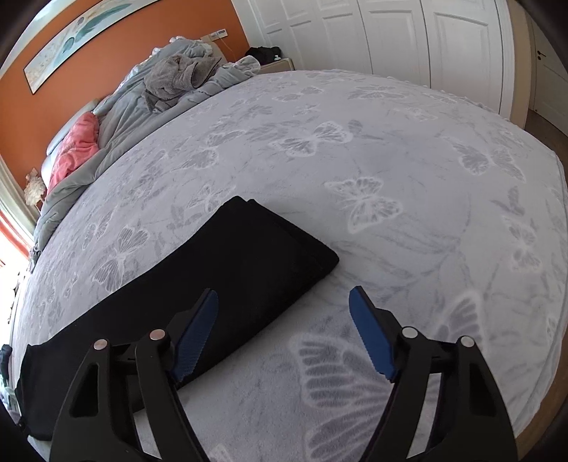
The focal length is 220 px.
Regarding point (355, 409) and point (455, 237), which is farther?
point (455, 237)

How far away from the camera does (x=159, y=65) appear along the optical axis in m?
0.835

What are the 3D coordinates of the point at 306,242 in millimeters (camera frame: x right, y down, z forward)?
(18, 10, 173)

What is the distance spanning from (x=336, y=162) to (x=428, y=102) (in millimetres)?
296

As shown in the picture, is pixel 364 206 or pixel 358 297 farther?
pixel 364 206

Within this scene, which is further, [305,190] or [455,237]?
[305,190]

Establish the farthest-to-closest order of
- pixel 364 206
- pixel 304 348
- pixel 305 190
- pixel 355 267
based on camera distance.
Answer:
pixel 305 190, pixel 364 206, pixel 355 267, pixel 304 348

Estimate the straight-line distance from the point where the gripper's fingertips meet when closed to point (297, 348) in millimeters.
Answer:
45

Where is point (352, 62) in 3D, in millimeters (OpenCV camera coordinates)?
(464, -1116, 1083)

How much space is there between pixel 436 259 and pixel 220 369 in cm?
18.5

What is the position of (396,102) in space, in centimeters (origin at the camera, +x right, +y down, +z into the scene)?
(21.8, -24.7, 32.8)

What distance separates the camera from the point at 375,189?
7.93 inches

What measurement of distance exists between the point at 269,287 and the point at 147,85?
1.365 m

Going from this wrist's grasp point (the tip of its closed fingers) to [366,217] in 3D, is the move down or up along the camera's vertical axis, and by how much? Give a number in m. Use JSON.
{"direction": "up", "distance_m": 0.048}

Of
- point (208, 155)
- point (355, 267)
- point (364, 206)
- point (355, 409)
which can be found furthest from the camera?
point (208, 155)

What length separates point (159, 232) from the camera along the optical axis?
0.263 meters

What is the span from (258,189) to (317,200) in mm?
77

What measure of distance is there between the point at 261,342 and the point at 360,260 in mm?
96

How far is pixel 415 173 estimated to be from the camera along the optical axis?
200 millimetres

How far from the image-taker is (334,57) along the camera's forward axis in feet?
3.825

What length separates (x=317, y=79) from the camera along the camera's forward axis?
0.563 meters

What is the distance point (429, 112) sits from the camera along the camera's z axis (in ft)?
0.919

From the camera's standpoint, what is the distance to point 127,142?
807mm

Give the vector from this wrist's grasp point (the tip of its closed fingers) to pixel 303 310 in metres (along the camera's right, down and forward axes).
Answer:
(0.014, 0.021, 0.021)

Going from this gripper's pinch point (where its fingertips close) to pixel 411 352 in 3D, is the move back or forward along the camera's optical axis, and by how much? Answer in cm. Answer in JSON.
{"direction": "back", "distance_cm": 7.0}

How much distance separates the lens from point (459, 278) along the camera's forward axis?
121 millimetres
